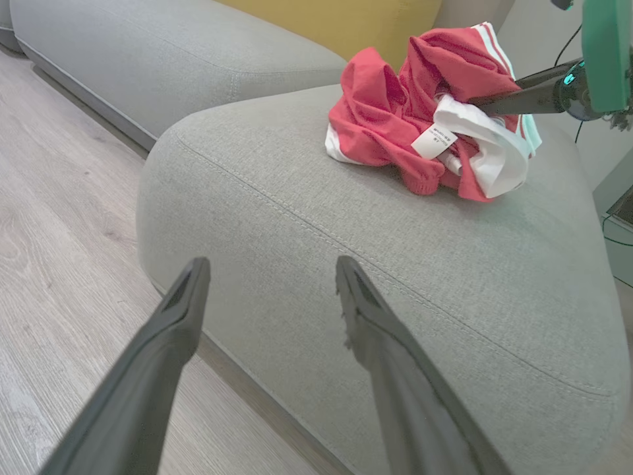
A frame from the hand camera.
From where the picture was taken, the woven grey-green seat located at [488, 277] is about 29.9 cm away.
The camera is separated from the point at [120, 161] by 82.5 cm.
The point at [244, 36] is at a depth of 76.0 cm.
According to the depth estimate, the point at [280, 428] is 47.4 cm from the camera.
